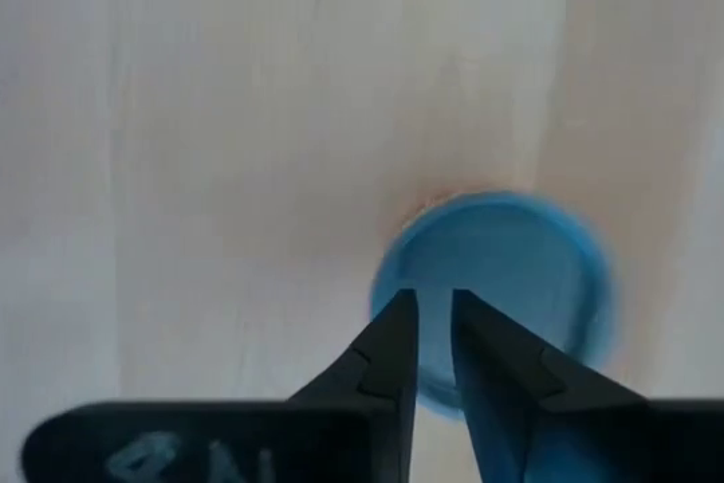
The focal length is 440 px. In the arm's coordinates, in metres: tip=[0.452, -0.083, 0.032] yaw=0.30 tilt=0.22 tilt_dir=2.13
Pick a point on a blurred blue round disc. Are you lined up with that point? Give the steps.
Blurred blue round disc: pixel (503, 290)
Where the gripper would land: (433, 281)
Offset right in the image: about 0.022 m
Offset up in the image: about -0.002 m
Image right, in the arm's axes = (cos(yaw), sin(yaw)) = (cos(0.30), sin(0.30)) = (0.955, 0.296)
Image up, in the arm's axes = (-sin(yaw), cos(yaw)) = (-0.296, 0.955)
Move = offset right * image right + offset up * image up = 0.022 * (0.955, 0.296) + (-0.002) * (-0.296, 0.955) = (0.022, 0.005) m
New position = tip + move = (0.452, -0.083) + (0.022, 0.005) = (0.474, -0.078) m
Distance to move = sqrt(0.022^2 + 0.005^2) = 0.023 m
Lined up (within 0.02 m)? 0.023 >= 0.02, so no
